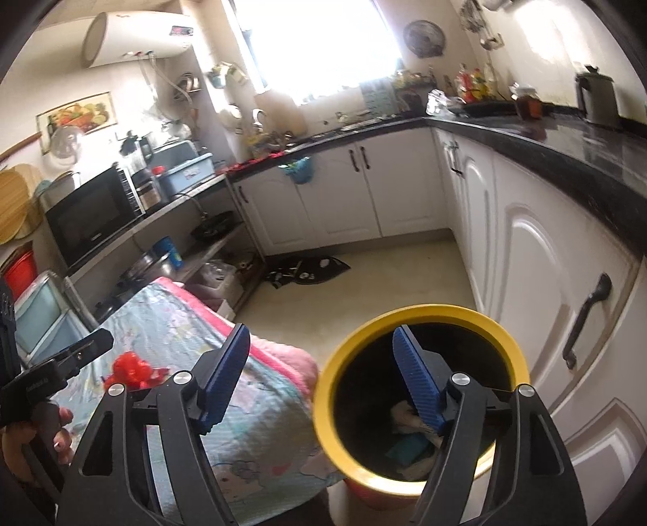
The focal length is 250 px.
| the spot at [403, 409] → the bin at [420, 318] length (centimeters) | 19 |
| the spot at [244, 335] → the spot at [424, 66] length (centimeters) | 192 |
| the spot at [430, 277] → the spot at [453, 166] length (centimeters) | 59 |
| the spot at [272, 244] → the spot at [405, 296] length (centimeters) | 101 |
